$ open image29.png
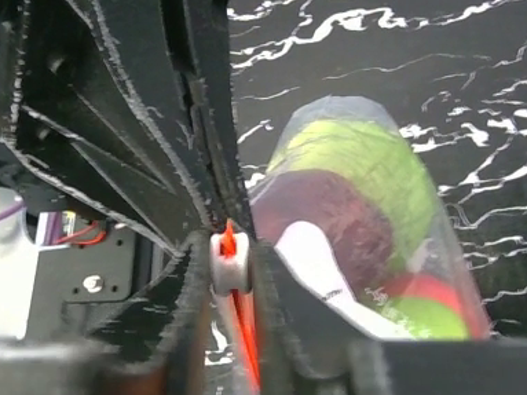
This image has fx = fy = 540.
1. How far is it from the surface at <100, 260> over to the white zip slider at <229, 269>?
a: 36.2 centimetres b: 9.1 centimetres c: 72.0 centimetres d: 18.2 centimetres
a
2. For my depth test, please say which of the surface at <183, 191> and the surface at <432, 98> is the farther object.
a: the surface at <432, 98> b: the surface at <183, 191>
a
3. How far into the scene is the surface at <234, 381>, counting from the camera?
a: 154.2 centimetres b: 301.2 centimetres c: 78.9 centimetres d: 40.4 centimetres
d
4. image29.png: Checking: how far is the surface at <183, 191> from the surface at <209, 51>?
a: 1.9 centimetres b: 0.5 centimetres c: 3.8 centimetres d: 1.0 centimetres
c
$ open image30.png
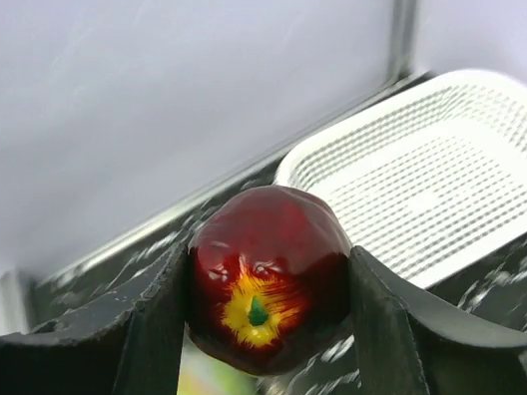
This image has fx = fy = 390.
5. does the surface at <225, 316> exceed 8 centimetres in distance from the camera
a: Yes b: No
a
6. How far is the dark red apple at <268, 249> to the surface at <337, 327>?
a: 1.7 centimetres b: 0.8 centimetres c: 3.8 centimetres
c
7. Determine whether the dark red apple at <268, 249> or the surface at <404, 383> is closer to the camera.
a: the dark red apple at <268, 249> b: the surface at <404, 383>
b
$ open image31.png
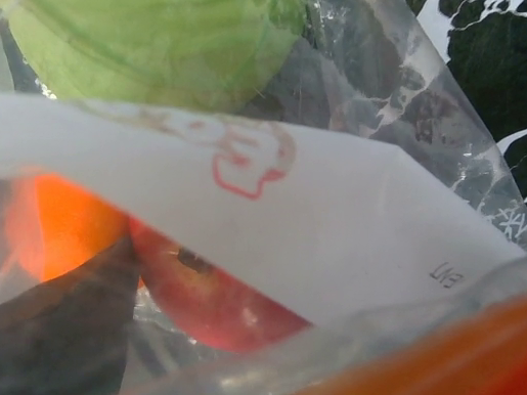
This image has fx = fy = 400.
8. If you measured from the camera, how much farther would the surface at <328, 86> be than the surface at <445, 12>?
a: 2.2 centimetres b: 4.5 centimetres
a
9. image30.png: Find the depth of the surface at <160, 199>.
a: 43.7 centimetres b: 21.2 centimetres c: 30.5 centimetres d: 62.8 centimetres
d
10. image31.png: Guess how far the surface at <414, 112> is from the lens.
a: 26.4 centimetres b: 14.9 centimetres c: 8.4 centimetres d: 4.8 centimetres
b
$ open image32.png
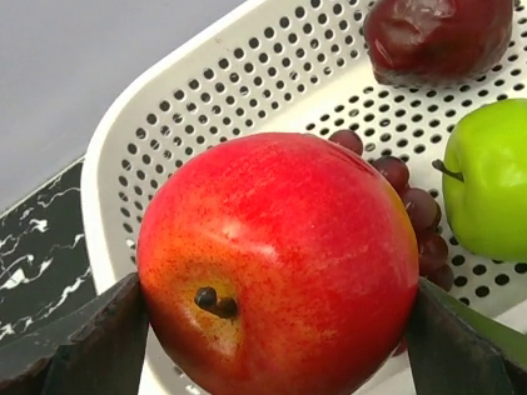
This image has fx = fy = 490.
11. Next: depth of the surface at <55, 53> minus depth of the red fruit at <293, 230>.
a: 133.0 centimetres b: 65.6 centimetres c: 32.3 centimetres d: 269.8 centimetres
c
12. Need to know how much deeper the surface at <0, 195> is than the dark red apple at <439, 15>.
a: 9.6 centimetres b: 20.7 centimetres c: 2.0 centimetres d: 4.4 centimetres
b
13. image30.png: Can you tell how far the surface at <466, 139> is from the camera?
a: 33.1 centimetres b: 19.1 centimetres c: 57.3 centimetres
c
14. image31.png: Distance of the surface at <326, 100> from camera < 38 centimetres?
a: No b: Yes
b
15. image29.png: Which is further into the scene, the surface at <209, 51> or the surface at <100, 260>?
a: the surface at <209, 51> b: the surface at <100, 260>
b
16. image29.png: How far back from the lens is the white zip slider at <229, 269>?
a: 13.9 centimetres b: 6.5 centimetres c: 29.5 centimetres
a
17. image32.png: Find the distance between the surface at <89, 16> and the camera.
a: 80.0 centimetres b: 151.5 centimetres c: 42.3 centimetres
c
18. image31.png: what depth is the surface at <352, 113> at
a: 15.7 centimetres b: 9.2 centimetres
a
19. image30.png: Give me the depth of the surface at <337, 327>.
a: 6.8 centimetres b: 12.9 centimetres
b
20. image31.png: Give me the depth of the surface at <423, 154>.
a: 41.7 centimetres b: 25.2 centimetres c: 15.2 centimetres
c
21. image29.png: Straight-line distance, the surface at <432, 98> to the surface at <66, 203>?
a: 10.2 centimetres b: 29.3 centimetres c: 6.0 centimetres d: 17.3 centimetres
b
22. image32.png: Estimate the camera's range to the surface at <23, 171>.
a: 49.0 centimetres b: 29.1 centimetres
a
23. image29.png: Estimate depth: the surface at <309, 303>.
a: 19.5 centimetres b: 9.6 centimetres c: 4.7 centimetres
b
